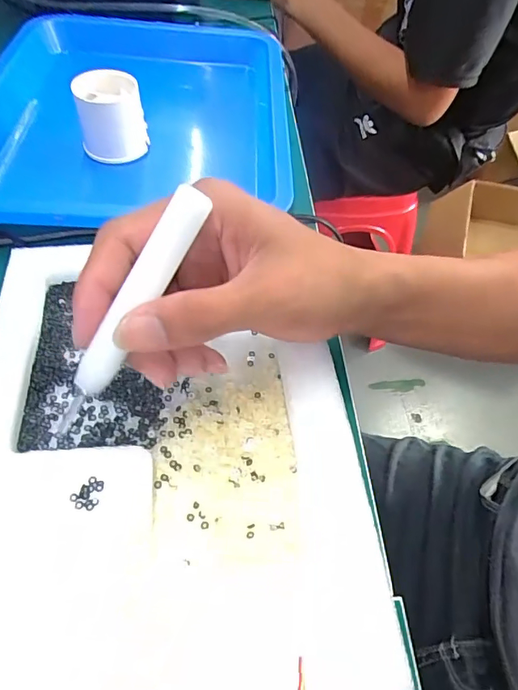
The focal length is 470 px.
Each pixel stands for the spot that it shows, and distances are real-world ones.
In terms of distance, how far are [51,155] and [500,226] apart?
1.25m

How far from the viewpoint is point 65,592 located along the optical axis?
19.5cm

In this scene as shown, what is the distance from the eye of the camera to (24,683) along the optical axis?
0.17 meters

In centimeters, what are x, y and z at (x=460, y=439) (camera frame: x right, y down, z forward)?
(49.8, 23.5, 116.6)

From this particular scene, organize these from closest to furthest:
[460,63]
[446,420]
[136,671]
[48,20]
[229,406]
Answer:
[136,671] < [229,406] < [48,20] < [460,63] < [446,420]

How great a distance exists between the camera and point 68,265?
11.75 inches

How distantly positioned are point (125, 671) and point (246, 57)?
1.828 ft

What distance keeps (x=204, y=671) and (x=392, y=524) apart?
299 millimetres

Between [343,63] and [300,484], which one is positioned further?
[343,63]

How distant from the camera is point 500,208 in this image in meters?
1.37

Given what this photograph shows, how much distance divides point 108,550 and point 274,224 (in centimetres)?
16.3

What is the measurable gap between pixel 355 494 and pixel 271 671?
0.08 m

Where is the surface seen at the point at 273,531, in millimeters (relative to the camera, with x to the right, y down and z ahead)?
(7, 87, 219)

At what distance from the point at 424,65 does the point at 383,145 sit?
20.7cm

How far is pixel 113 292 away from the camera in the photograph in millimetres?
200

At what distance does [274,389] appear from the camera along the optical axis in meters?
0.27

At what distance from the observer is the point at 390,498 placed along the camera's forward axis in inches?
17.91

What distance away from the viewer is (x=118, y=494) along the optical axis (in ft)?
0.72

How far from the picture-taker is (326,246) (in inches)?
8.66

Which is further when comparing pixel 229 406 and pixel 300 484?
pixel 229 406

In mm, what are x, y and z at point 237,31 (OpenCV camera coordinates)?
(-24, -345, 517)

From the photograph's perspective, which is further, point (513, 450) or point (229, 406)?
point (513, 450)

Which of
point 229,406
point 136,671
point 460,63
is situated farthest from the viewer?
point 460,63
